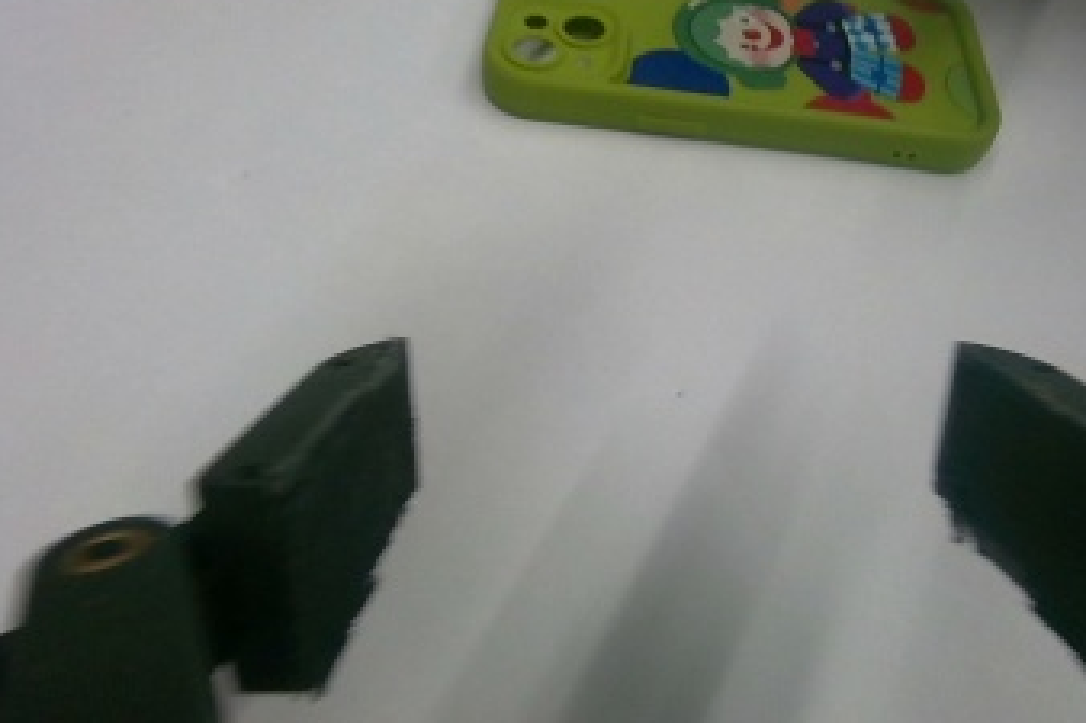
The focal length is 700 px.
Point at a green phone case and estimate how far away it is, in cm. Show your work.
Location: (695, 46)
Endpoints: (493, 20), (990, 84)
Size in pixels = √((990 − 493)² + (84 − 20)²) = 501 px
True size ≈ 15.0 cm
Distance = focal length × true size ÷ size in pixels = 700 × 15.0 ÷ 501 = 21.0 cm
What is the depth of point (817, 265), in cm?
18.3
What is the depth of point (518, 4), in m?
0.208
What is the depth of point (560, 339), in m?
0.164
